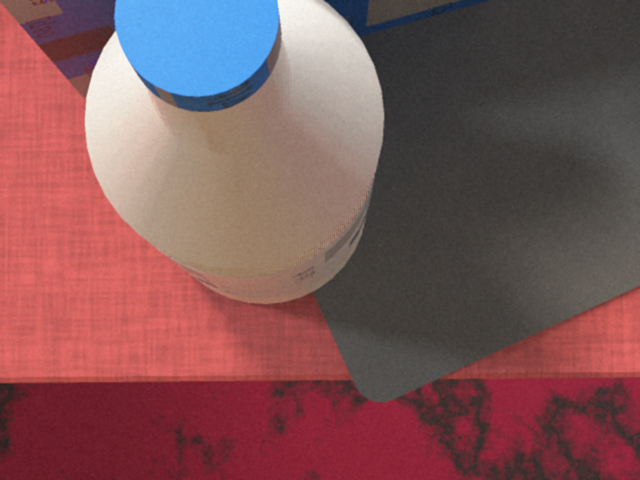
Looking at the point at (430, 427) and the bottle located at (238, 138), what sits nearer the lens is the bottle located at (238, 138).
The direct distance between the point at (450, 108) and the bottle located at (238, 138) works out to twenty-six centimetres.
From where the picture was taken, the point at (348, 190) is about forty centimetres away.
The z-distance from the camera to the point at (450, 108) is fifty-nine centimetres.
